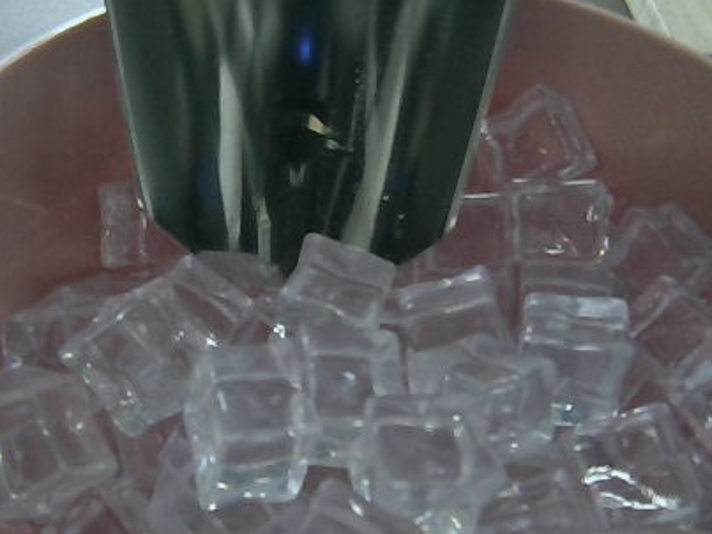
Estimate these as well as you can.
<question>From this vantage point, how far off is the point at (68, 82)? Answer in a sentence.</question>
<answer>The distance from the camera to the point at (68, 82) is 212 mm.</answer>
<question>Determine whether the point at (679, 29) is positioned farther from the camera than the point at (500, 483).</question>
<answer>Yep.</answer>
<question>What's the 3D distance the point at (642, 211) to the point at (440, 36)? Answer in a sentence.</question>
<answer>From the point at (642, 211) to the point at (440, 36) it is 98 mm.</answer>
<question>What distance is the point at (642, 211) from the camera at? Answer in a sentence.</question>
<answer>Seen from the camera, the point at (642, 211) lies at a depth of 237 mm.</answer>
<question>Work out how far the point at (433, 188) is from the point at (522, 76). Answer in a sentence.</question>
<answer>The segment joining the point at (433, 188) and the point at (522, 76) has a length of 67 mm.</answer>
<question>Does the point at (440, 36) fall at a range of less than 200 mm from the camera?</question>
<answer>Yep.</answer>
